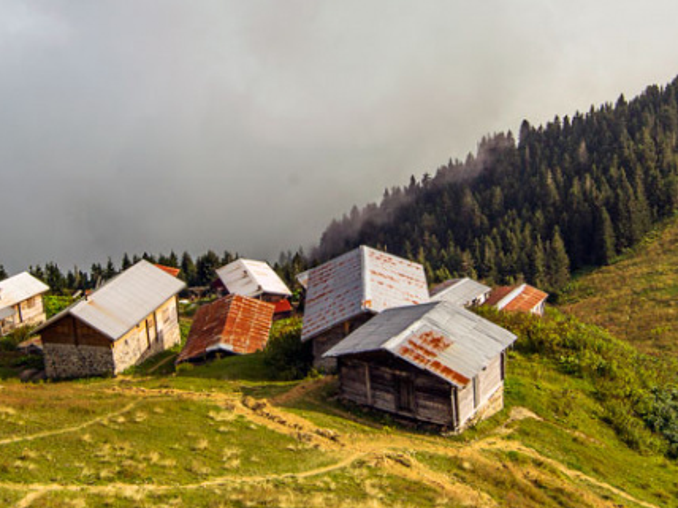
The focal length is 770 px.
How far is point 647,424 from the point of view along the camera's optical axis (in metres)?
45.1

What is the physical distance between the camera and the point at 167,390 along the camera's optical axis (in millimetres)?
44809

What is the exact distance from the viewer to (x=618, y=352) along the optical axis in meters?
55.5

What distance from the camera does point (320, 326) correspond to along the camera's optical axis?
164ft

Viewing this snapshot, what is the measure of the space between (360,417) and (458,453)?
6636 mm

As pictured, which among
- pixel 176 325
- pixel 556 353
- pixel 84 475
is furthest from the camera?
pixel 176 325

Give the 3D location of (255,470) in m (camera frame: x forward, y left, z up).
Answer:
(31.94, 3.41, -8.74)

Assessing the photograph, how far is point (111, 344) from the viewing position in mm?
55531

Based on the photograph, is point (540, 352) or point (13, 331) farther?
point (13, 331)

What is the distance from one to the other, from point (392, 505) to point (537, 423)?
1511cm

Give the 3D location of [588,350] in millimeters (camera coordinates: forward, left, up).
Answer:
(51834, -16385, -6317)

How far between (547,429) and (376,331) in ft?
33.3

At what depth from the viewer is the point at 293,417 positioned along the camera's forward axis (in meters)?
39.6

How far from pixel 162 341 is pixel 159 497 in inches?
1536

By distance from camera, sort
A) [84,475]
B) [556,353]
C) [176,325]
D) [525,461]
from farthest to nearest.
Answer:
[176,325] > [556,353] > [525,461] > [84,475]

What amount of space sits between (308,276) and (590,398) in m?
25.2

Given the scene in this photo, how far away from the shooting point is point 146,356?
6202 centimetres

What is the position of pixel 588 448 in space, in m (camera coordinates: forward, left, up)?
(40.29, -12.61, -9.83)

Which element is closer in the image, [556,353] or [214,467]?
[214,467]

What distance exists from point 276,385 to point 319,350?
446 cm

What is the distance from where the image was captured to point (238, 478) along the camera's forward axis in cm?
3095

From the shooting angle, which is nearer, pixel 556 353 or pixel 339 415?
pixel 339 415

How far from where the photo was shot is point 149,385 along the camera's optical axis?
1913 inches
